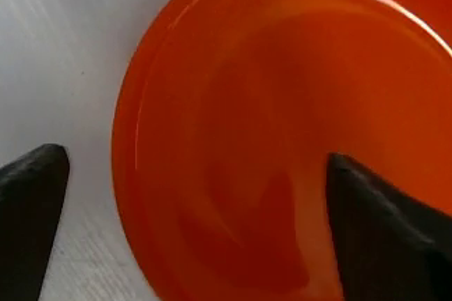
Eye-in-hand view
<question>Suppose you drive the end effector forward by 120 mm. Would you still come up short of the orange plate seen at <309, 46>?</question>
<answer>no</answer>
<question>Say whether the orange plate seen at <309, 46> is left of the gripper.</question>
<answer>no</answer>
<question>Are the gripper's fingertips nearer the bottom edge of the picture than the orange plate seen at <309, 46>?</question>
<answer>yes</answer>
